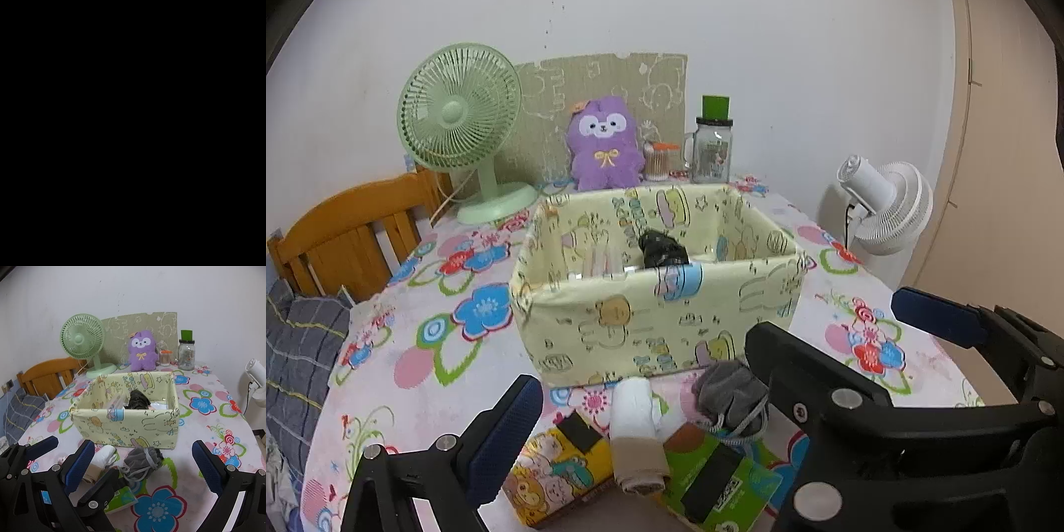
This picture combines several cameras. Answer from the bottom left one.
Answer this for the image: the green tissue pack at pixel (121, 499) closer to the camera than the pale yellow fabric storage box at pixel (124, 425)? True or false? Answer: true
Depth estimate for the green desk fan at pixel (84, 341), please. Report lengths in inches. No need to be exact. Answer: 18 in
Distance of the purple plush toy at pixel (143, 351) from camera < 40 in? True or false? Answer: true
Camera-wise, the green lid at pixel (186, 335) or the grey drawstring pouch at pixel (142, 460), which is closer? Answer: the grey drawstring pouch
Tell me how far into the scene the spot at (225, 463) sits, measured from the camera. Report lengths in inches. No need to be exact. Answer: 6 in
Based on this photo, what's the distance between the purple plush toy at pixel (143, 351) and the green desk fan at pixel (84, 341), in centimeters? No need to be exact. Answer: 26 cm
